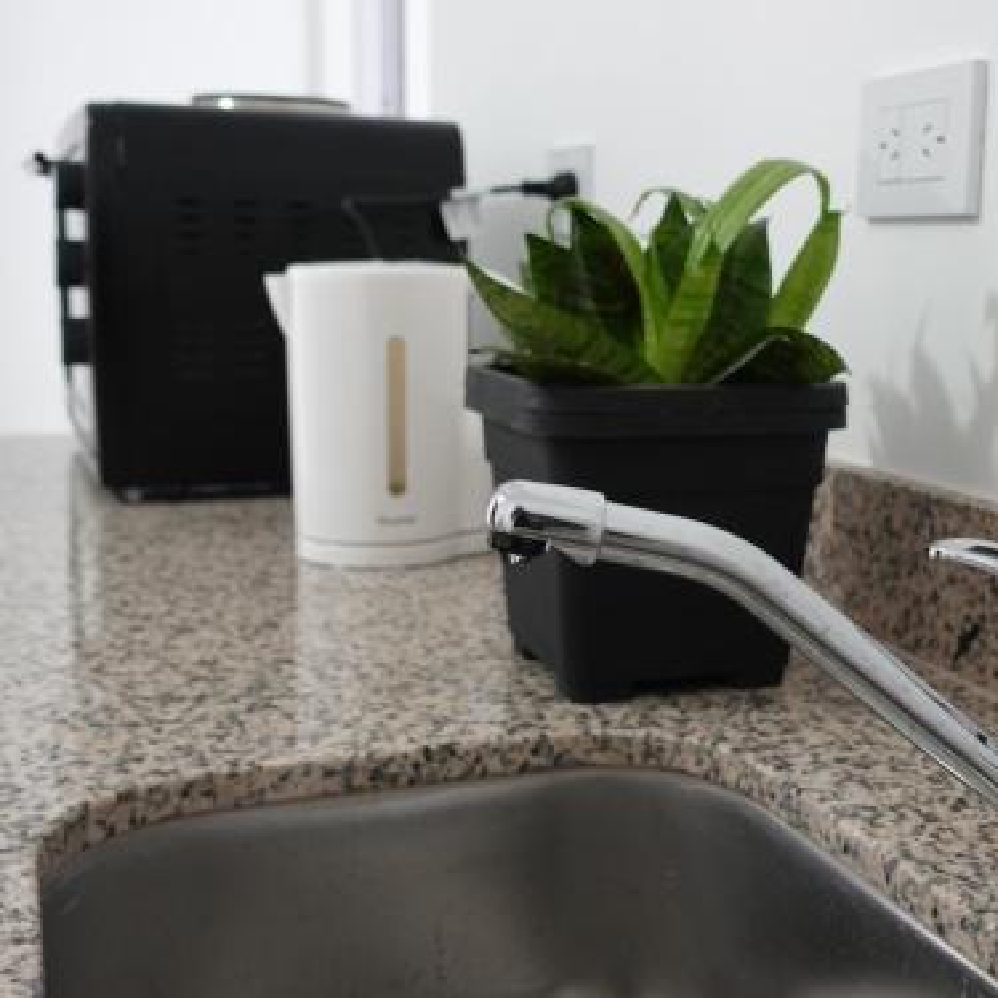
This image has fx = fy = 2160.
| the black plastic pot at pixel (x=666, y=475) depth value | 868 millimetres. |
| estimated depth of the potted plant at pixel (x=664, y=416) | 858 millimetres. |
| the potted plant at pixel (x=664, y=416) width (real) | 152 millimetres. |
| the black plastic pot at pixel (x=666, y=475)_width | 140 millimetres. |
